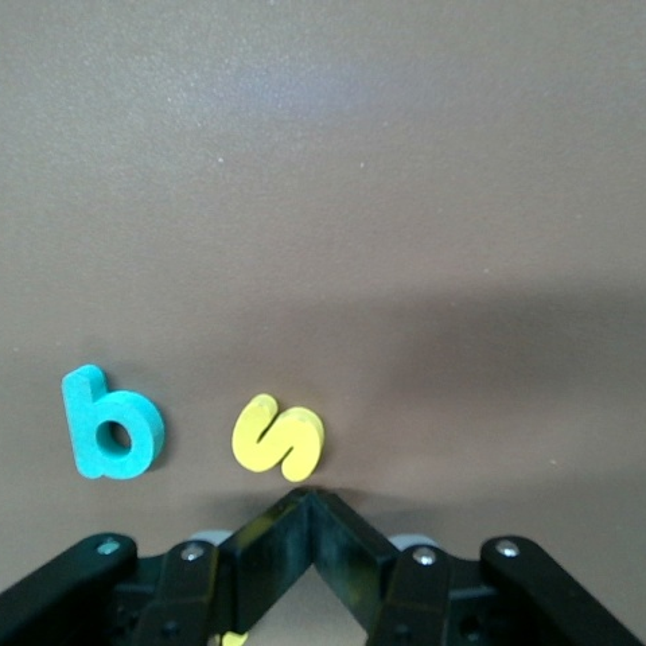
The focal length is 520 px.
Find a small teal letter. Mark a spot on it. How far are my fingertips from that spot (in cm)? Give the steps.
Where the fingertips would meet: at (317, 514), depth ~ 16.4 cm
Small teal letter: at (96, 409), depth ~ 14.8 cm
Forward = object depth - fingertip depth = 14.8 - 16.4 = -1.6 cm
Right of the fingertips ~ -6.2 cm
Down from the fingertips ~ -3.6 cm
Straight-line distance = sqrt(forward**2 + right**2 + down**2) = sqrt((-1.6)**2 + (-6.2)**2 + (-3.6)**2) = 7.3 cm
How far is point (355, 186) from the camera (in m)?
0.133
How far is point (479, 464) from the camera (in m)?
0.146
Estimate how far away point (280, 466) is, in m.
0.151
